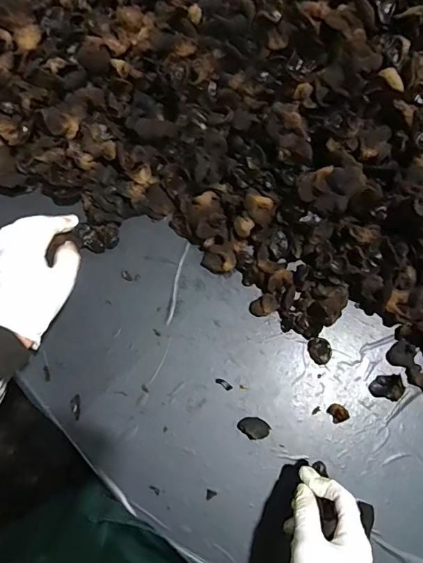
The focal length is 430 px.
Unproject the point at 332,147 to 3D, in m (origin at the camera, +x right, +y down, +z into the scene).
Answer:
(0.132, -0.145, 0.467)

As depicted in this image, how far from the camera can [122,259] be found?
54.9cm

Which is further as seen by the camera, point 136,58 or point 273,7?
point 136,58

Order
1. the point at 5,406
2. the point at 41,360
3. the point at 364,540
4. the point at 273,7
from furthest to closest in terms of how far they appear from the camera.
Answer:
1. the point at 5,406
2. the point at 41,360
3. the point at 273,7
4. the point at 364,540

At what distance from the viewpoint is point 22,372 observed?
51.4 centimetres

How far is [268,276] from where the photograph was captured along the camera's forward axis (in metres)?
0.519

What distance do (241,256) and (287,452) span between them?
0.237m

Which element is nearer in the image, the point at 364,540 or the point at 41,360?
the point at 364,540

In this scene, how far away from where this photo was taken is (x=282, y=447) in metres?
0.494

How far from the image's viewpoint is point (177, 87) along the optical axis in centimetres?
52.2

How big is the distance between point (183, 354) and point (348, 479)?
23.4 centimetres

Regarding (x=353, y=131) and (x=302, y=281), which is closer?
(x=353, y=131)

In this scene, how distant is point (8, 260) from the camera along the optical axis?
45.7 centimetres

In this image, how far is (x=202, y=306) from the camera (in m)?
0.533

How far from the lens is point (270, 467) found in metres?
0.488

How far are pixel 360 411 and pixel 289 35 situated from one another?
429 mm

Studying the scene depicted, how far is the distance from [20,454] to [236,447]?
0.545m

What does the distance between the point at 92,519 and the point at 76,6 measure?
62.7cm

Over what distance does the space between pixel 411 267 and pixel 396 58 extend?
221mm

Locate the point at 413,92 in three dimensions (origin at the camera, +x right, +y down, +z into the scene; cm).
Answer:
(20.2, -18.9, 43.0)

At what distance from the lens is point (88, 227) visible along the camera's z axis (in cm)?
55.1

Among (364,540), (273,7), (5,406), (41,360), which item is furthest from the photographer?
(5,406)

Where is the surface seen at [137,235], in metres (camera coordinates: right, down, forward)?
(-0.096, -0.059, 0.556)
